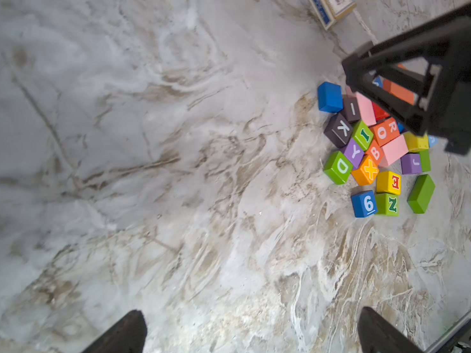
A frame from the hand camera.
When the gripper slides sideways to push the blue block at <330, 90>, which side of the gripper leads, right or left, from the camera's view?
right
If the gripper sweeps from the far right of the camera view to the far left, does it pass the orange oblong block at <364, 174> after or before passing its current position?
before
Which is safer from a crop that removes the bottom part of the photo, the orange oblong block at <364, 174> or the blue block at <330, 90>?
the blue block
